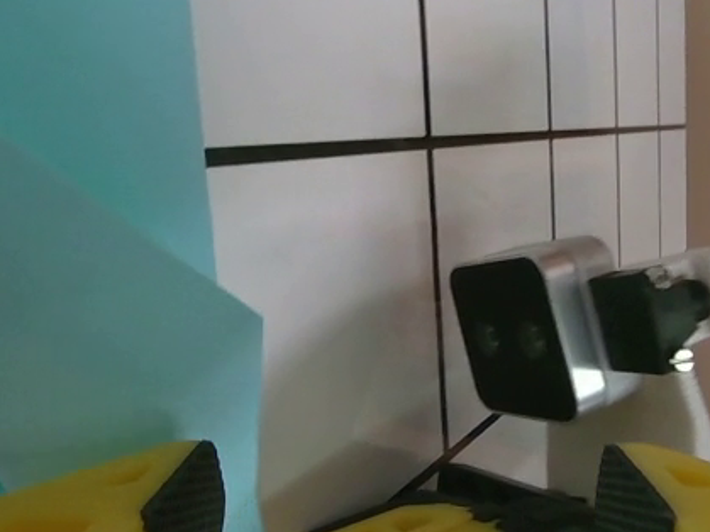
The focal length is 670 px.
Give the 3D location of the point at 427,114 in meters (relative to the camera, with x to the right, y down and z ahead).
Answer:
(0.022, -0.046, 0.199)

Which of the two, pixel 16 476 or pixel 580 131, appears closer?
pixel 16 476

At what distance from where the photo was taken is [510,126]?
24.6 centimetres

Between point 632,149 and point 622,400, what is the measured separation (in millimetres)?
264

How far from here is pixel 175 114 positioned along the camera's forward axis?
126 millimetres

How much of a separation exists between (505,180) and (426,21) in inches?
2.86

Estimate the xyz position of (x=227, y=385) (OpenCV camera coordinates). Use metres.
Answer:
(-0.026, 0.024, 0.140)

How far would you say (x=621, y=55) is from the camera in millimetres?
356

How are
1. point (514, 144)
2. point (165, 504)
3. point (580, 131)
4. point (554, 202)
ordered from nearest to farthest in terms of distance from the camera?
point (165, 504) < point (514, 144) < point (554, 202) < point (580, 131)

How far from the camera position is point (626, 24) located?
363 mm

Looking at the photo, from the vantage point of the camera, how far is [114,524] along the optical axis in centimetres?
7.2

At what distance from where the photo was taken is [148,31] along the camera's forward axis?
4.72 inches

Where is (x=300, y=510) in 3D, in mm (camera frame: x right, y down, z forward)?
(-12, 58, 163)

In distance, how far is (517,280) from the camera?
0.158 meters

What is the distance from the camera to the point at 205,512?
0.094 meters

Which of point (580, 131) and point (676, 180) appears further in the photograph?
point (676, 180)

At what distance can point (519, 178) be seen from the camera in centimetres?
25.4

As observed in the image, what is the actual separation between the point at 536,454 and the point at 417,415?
101 millimetres

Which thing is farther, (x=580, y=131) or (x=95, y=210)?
(x=580, y=131)

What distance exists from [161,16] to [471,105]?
124 millimetres

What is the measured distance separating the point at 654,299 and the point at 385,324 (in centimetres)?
7.3

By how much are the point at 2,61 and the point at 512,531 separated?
0.128 metres

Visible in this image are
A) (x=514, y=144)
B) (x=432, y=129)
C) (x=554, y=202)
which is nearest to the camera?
(x=432, y=129)
